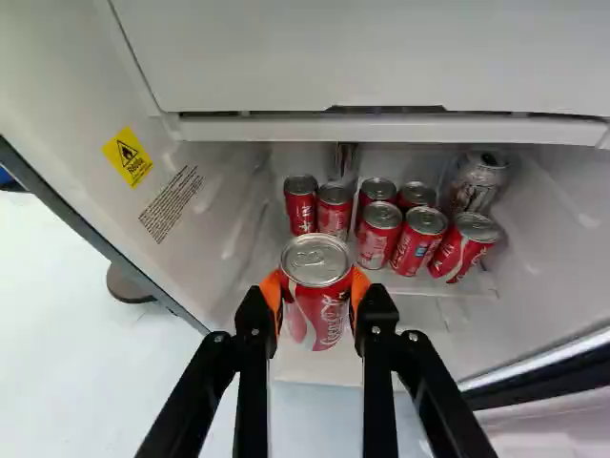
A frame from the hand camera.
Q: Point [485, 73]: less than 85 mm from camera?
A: No
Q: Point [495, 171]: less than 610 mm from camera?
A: Yes
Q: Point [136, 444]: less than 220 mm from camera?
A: No
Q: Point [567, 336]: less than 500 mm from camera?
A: Yes
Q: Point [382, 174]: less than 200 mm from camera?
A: No
